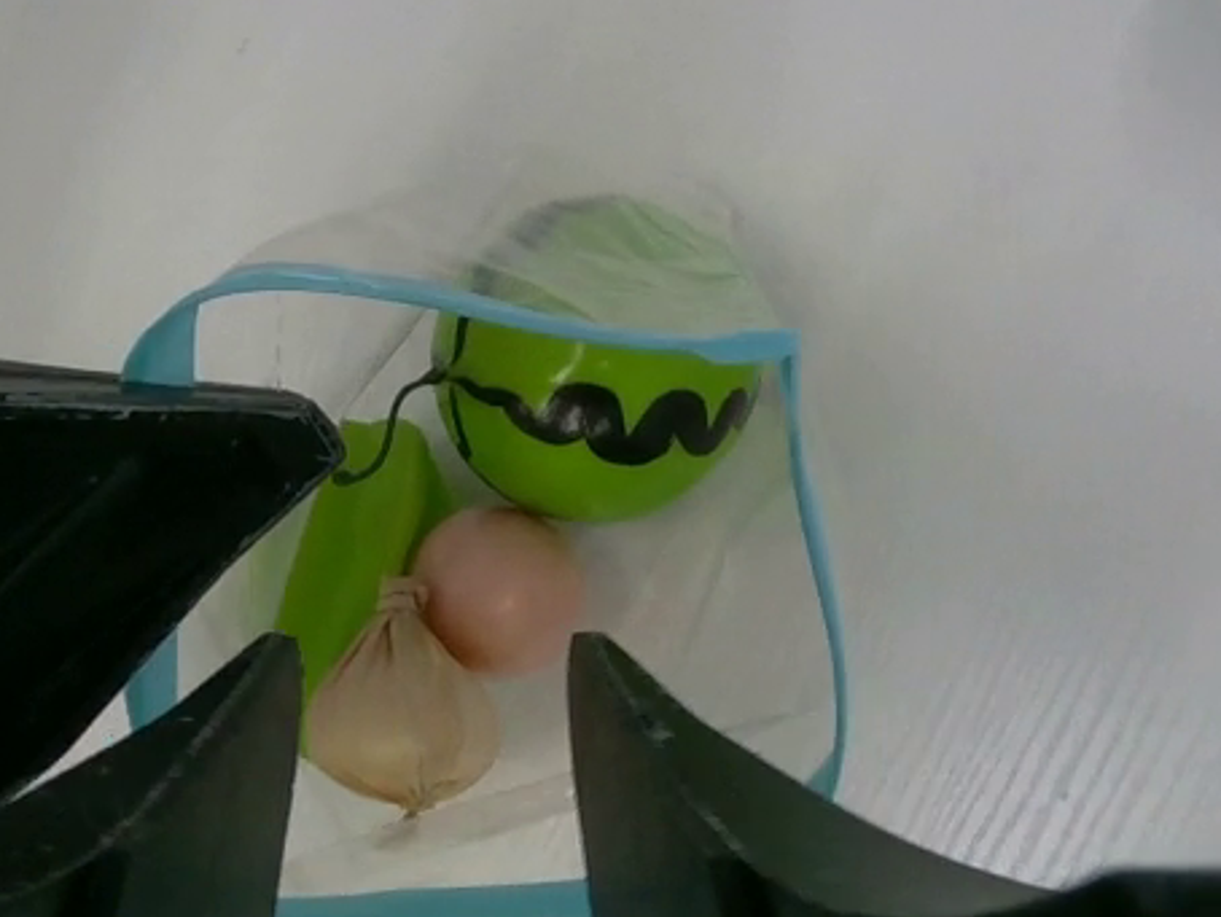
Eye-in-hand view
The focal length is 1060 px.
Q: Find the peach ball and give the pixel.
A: (x=496, y=584)
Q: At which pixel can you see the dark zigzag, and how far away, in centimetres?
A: (x=598, y=410), 24.2 cm
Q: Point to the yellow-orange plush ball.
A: I can't find the yellow-orange plush ball in this picture.
